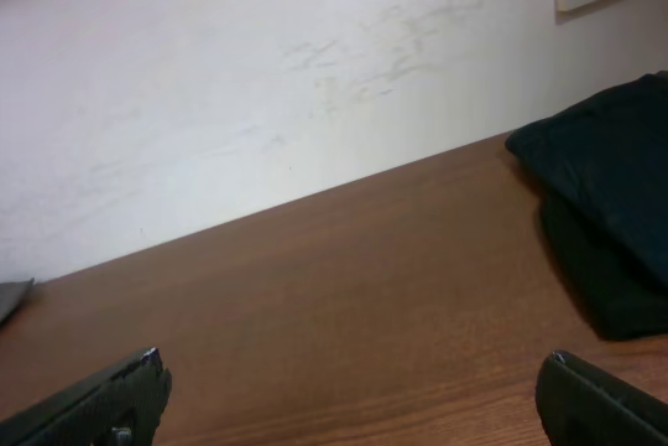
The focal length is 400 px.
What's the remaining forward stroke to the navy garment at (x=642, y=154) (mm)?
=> about 313 millimetres
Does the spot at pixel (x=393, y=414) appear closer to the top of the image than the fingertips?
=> no
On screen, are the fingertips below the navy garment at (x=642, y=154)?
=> yes
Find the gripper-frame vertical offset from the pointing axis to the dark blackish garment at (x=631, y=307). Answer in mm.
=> down 93 millimetres
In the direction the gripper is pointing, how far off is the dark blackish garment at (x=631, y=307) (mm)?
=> about 149 millimetres
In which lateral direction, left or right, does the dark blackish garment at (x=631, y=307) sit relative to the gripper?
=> right
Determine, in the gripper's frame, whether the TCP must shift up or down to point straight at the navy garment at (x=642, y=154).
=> down
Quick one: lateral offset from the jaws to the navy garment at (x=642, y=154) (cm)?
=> right 28.3 centimetres
